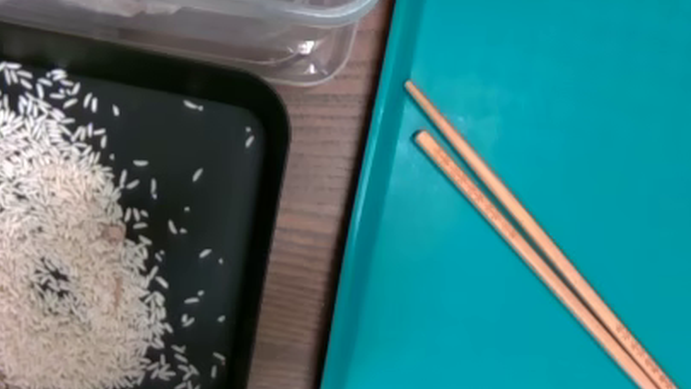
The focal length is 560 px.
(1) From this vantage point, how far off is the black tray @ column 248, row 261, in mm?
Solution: Close to 271 millimetres.
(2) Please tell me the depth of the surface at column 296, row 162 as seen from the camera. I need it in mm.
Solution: Roughly 276 millimetres from the viewpoint.
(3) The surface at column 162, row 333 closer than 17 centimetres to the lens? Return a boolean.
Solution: False
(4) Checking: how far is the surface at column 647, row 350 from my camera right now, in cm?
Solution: About 30.4 centimetres from the camera.
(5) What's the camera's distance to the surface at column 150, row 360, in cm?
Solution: Depth: 26.4 centimetres.
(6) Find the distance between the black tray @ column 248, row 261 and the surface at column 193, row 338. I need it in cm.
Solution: I'd say 4.7 centimetres.
